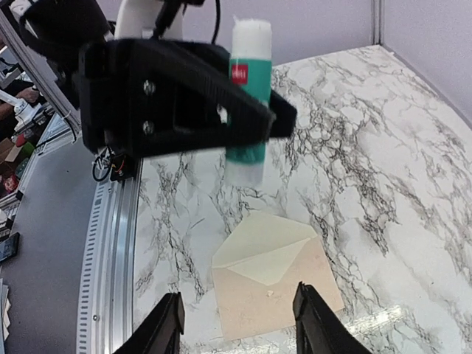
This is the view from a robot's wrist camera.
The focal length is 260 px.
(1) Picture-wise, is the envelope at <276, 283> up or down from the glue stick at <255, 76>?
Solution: down
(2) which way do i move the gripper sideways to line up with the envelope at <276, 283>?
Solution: right
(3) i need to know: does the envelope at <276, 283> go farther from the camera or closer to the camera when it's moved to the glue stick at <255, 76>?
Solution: closer
